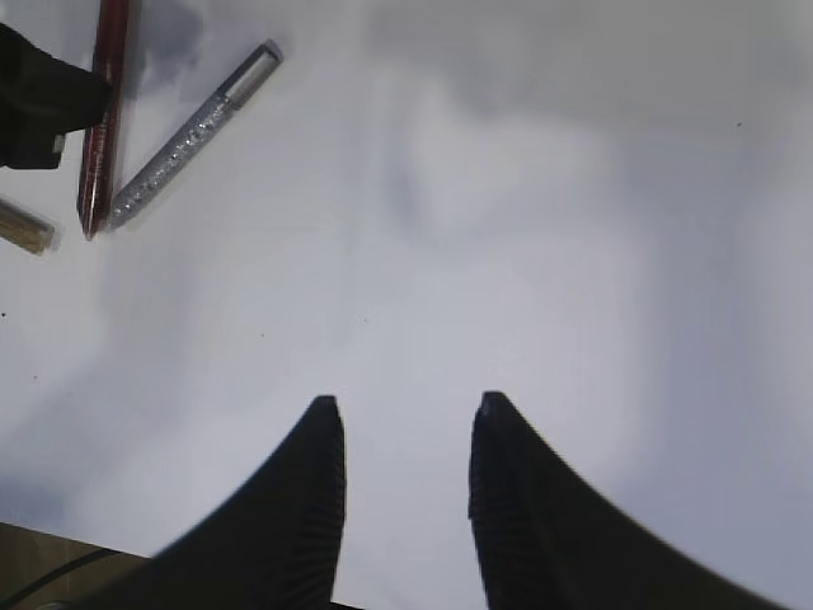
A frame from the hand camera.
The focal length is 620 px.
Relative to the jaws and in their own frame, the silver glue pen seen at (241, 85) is 7 centimeters to the left, 3 centimeters up and 22 centimeters forward.
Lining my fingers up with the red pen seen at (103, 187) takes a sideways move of 16 centimeters to the left.
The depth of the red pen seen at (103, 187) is 33 centimeters.
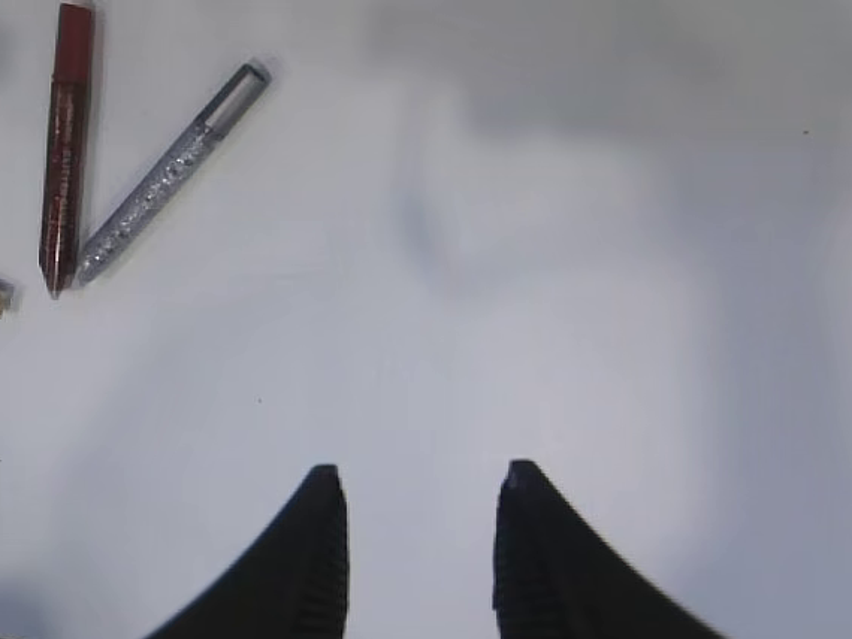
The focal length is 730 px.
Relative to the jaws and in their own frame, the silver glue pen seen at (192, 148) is 9 centimeters to the left, 1 centimeter up and 22 centimeters forward.
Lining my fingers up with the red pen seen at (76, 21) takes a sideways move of 14 centimeters to the left.
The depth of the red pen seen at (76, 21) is 32 centimeters.
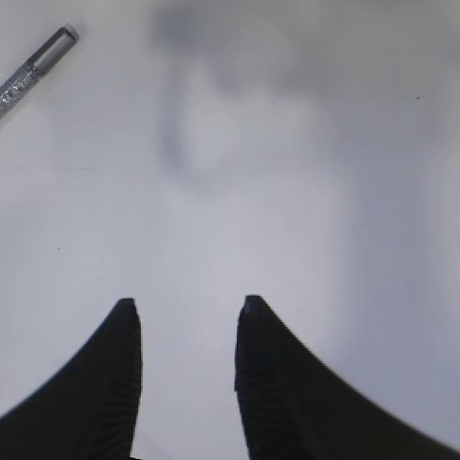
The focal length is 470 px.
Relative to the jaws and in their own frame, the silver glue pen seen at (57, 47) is 8 centimeters to the left, 4 centimeters up and 22 centimeters forward.
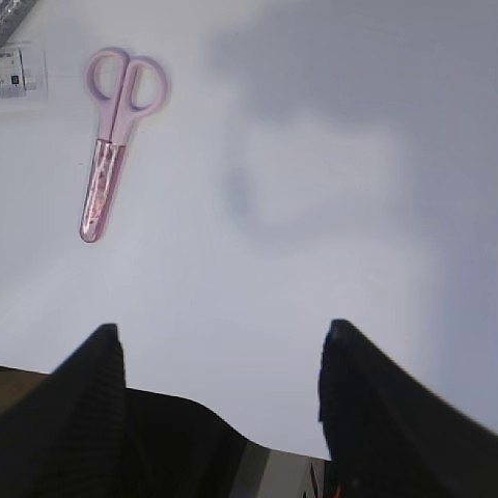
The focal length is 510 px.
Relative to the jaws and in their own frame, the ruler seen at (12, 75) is 12 centimeters to the left, 3 centimeters up and 23 centimeters forward.
